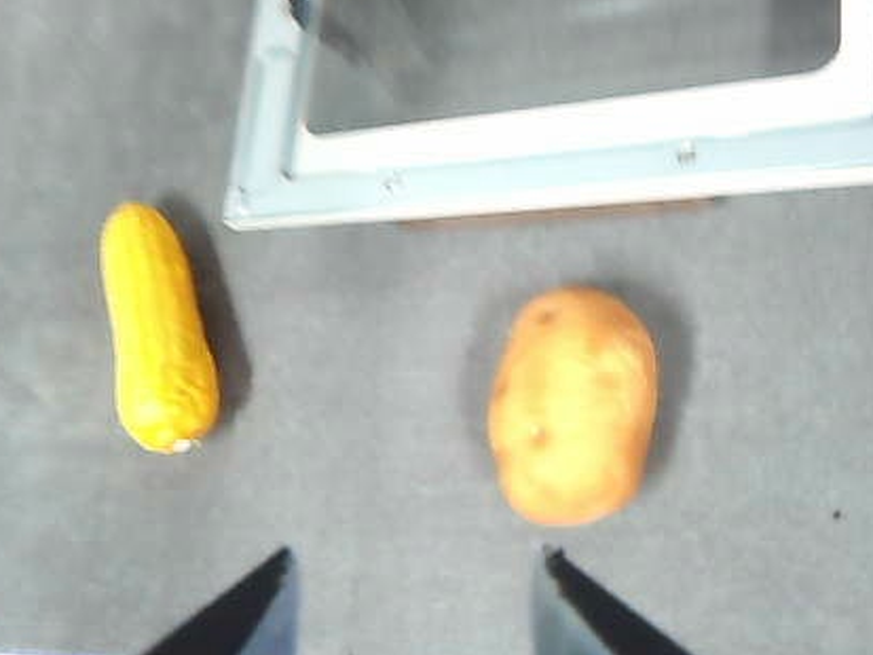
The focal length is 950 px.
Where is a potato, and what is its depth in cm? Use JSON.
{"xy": [576, 383], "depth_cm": 34.2}
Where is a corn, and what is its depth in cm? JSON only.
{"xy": [163, 358], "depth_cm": 43.9}
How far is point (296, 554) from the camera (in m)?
0.435
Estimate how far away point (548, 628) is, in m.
0.118
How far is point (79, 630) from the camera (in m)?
0.475
